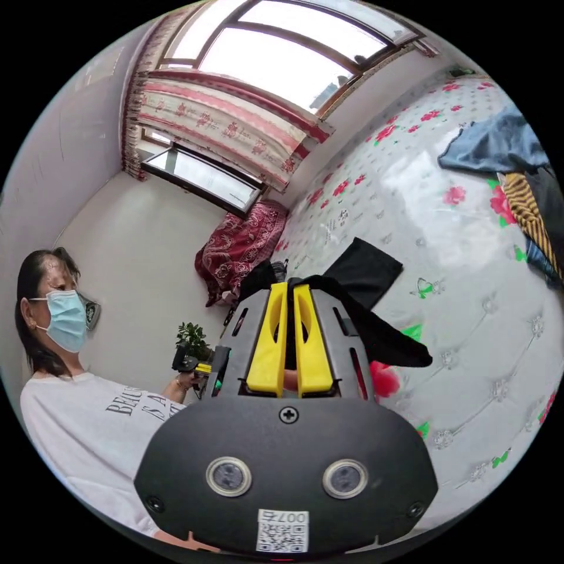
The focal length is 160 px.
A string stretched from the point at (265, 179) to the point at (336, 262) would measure 67 in.
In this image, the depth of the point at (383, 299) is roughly 19 in.
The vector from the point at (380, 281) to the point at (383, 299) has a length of 3 in.
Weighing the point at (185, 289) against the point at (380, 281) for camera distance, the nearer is the point at (380, 281).
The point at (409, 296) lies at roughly 16 in from the camera.
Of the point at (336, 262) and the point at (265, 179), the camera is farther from the point at (265, 179).
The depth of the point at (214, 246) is 73 in.
